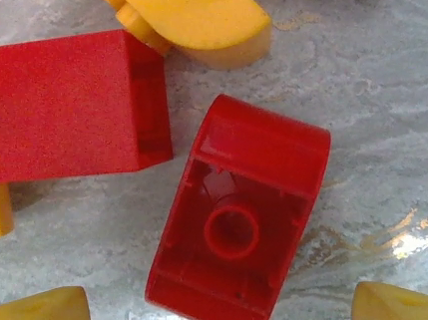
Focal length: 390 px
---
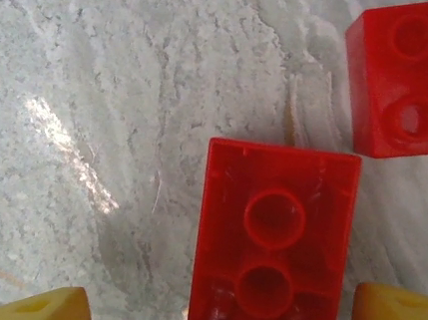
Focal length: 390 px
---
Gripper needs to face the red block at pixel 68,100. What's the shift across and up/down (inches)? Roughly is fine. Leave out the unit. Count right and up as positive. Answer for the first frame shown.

[-1, 2]

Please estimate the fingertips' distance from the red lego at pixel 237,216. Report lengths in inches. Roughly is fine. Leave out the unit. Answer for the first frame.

1

